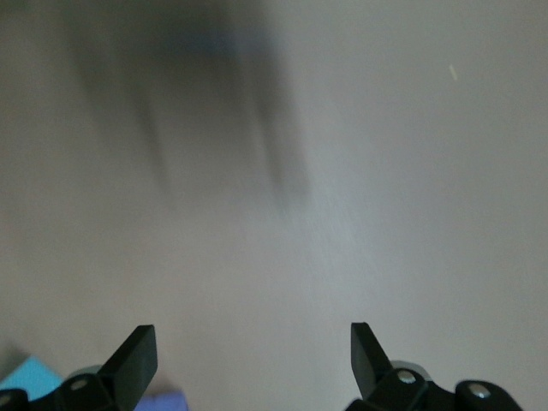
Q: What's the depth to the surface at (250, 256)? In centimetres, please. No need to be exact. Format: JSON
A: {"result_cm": 31}
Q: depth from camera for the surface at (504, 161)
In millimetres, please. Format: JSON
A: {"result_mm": 290}
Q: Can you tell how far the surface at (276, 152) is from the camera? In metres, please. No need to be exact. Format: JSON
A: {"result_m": 0.28}
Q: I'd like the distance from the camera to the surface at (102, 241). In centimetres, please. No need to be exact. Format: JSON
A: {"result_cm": 30}
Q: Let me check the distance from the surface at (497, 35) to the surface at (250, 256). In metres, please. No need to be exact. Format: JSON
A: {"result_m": 0.28}
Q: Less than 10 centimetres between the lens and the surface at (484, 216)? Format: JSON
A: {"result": false}
